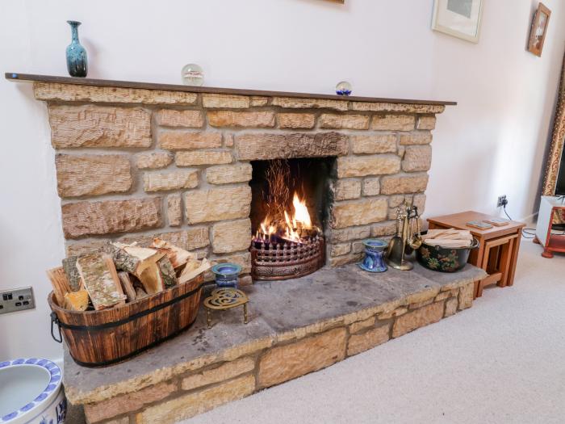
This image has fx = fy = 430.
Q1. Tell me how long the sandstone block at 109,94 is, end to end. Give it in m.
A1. Roughly 0.60 m.

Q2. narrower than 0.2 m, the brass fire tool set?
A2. Yes

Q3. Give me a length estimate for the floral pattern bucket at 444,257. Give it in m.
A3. 0.34 m or so.

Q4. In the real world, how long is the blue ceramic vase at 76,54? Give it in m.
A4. close to 0.20 m

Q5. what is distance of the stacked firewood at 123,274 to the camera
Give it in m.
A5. It's 1.53 m away.

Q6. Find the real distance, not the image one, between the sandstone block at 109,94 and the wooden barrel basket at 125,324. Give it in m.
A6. Somewhere around 0.84 m.

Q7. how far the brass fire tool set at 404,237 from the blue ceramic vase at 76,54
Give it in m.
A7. Roughly 1.77 m in a straight line.

